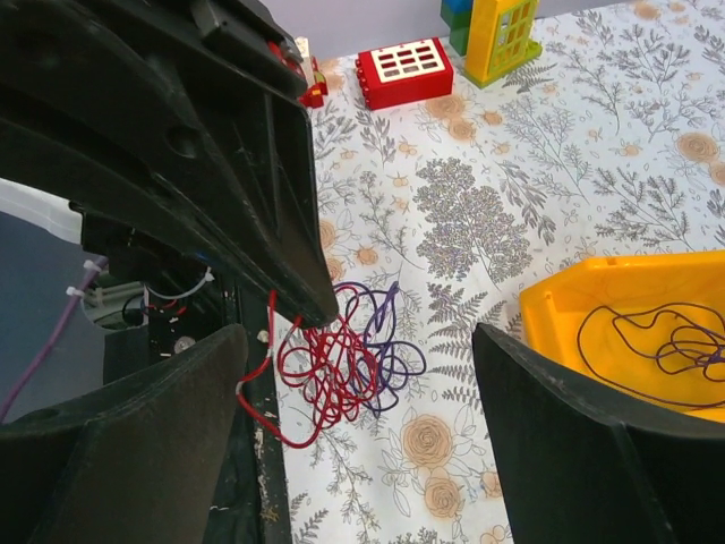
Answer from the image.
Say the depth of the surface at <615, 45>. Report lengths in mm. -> about 531 millimeters
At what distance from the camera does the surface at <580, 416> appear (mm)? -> about 75 millimeters
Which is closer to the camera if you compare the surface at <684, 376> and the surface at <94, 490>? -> the surface at <94, 490>
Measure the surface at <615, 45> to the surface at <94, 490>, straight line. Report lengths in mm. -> about 658 millimeters
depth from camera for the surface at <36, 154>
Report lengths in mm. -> about 103 millimeters
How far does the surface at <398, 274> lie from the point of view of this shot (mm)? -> about 414 millimeters
